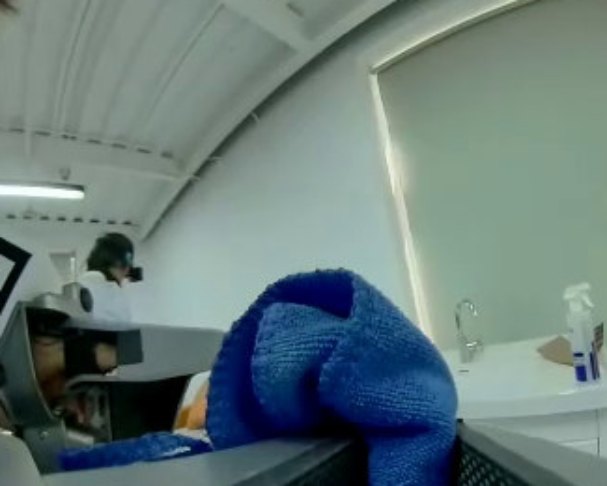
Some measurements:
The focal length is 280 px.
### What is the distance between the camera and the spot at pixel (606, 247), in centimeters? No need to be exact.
69 centimeters

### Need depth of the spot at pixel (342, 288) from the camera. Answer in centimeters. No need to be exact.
9 centimeters

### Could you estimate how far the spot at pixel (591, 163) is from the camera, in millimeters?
758 millimeters

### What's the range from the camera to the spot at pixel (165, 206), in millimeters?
3459 millimeters

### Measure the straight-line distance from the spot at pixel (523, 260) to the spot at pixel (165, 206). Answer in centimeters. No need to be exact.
362 centimeters

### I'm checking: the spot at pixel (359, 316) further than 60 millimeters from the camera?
yep

